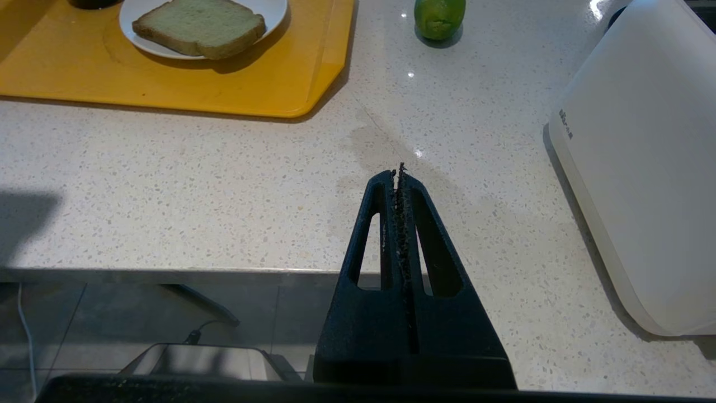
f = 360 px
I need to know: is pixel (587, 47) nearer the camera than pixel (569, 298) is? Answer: No
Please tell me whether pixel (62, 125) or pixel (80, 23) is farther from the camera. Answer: That's pixel (80, 23).
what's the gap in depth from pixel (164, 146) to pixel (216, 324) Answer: 28.9 inches.
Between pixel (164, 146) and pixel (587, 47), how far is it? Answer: It comes to 20.6 inches.
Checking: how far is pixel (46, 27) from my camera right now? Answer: It's about 17.7 inches away.
